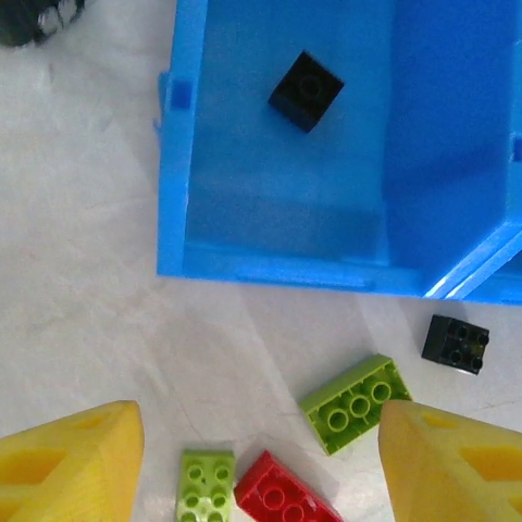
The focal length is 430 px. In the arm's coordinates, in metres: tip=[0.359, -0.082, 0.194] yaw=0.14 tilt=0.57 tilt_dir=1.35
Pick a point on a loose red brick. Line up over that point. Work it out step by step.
Loose red brick: at (280, 495)
Where the gripper would land: (196, 340)
Gap right in the image ~ 0.048 m
Gap up in the image ~ -0.091 m
Image right, in the arm's axes = (cos(yaw), sin(yaw)) = (cos(0.14), sin(0.14)) = (0.990, 0.140)
Image up, in the arm's axes = (-sin(yaw), cos(yaw)) = (-0.140, 0.990)
Move = gap right * image right + gap up * image up = 0.048 * (0.990, 0.140) + (-0.091) * (-0.140, 0.990) = (0.060, -0.083) m
New position = tip + move = (0.359, -0.082) + (0.060, -0.083) = (0.419, -0.165) m
Distance to move = sqrt(0.060**2 + (-0.083)**2) = 0.102 m
Lined up already (within 0.02 m)? 0.102 >= 0.02, so no
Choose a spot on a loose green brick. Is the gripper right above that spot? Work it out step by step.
Loose green brick: at (356, 404)
Where the gripper would land: (196, 340)
Gap right in the image ~ 0.098 m
Gap up in the image ~ -0.041 m
Image right, in the arm's axes = (cos(yaw), sin(yaw)) = (cos(0.14), sin(0.14)) = (0.990, 0.140)
Image up, in the arm's axes = (-sin(yaw), cos(yaw)) = (-0.140, 0.990)
Move = gap right * image right + gap up * image up = 0.098 * (0.990, 0.140) + (-0.041) * (-0.140, 0.990) = (0.103, -0.027) m
New position = tip + move = (0.359, -0.082) + (0.103, -0.027) = (0.462, -0.109) m
Distance to move = sqrt(0.103**2 + (-0.027)**2) = 0.106 m
Lined up (within 0.02 m)? 0.106 >= 0.02, so no
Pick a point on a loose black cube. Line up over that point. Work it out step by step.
Loose black cube: at (456, 344)
Where the gripper would land: (196, 340)
Gap right in the image ~ 0.166 m
Gap up in the image ~ -0.006 m
Image right, in the arm's axes = (cos(yaw), sin(yaw)) = (cos(0.14), sin(0.14)) = (0.990, 0.140)
Image up, in the arm's axes = (-sin(yaw), cos(yaw)) = (-0.140, 0.990)
Move = gap right * image right + gap up * image up = 0.166 * (0.990, 0.140) + (-0.006) * (-0.140, 0.990) = (0.165, 0.017) m
New position = tip + move = (0.359, -0.082) + (0.165, 0.017) = (0.524, -0.065) m
Distance to move = sqrt(0.165**2 + 0.017**2) = 0.166 m
Lined up already (within 0.02 m)? 0.166 >= 0.02, so no
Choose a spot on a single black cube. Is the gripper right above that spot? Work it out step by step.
Single black cube: at (306, 89)
Where the gripper would land: (196, 340)
Gap right in the image ~ 0.063 m
Gap up in the image ~ 0.150 m
Image right, in the arm's axes = (cos(yaw), sin(yaw)) = (cos(0.14), sin(0.14)) = (0.990, 0.140)
Image up, in the arm's axes = (-sin(yaw), cos(yaw)) = (-0.140, 0.990)
Move = gap right * image right + gap up * image up = 0.063 * (0.990, 0.140) + 0.150 * (-0.140, 0.990) = (0.041, 0.157) m
New position = tip + move = (0.359, -0.082) + (0.041, 0.157) = (0.400, 0.075) m
Distance to move = sqrt(0.041**2 + 0.157**2) = 0.162 m
Lined up (within 0.02 m)? 0.162 >= 0.02, so no
